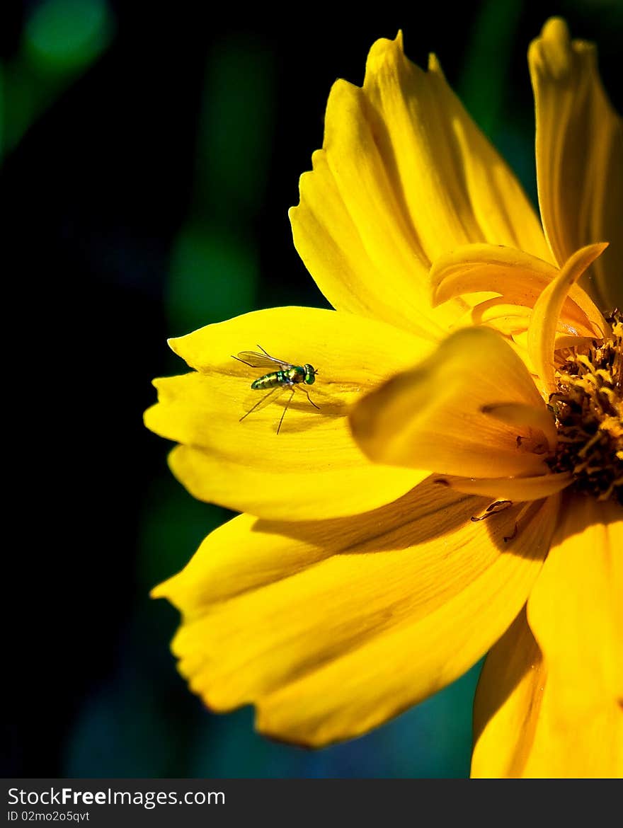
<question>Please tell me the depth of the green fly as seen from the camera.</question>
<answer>4.5 in</answer>
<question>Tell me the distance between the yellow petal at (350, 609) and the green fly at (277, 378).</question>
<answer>0.7 in</answer>
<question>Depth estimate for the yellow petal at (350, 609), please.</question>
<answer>4.3 in</answer>
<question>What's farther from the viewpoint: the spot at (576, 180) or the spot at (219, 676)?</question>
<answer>the spot at (576, 180)</answer>
